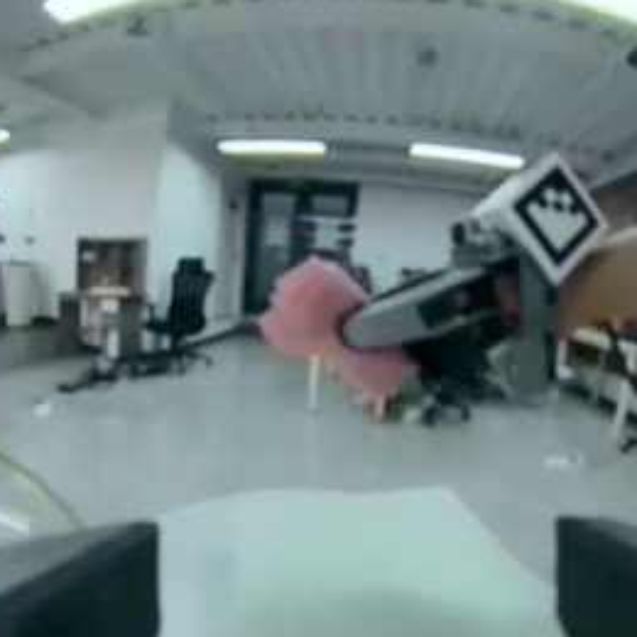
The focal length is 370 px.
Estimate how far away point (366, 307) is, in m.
0.258
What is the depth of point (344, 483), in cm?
176.3
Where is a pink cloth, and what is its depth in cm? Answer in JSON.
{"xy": [317, 295], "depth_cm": 24.6}
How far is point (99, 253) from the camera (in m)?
3.357
